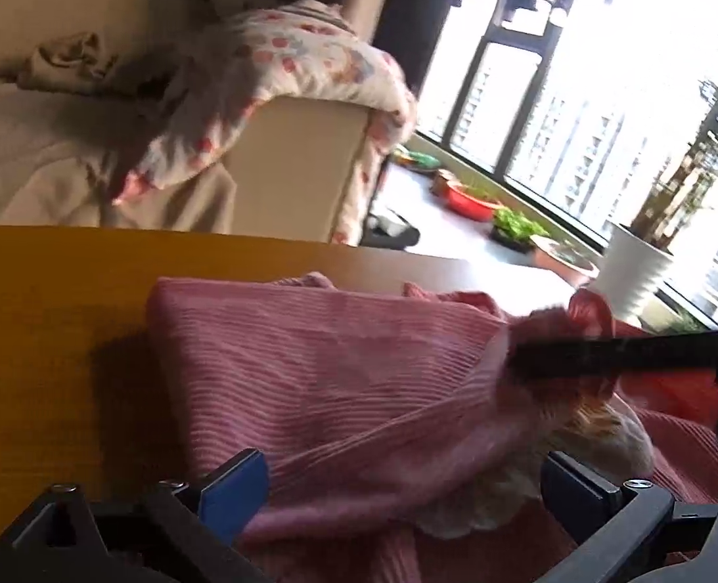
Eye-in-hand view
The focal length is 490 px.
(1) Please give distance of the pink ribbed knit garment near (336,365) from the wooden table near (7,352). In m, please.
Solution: Roughly 0.153 m.
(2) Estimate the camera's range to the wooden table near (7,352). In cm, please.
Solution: Roughly 17.9 cm.
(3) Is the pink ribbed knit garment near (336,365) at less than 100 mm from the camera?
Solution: No.
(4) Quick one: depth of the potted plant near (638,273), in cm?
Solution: Roughly 167.7 cm.
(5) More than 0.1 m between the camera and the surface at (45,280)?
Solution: Yes.
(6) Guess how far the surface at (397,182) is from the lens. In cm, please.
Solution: Roughly 287.1 cm.
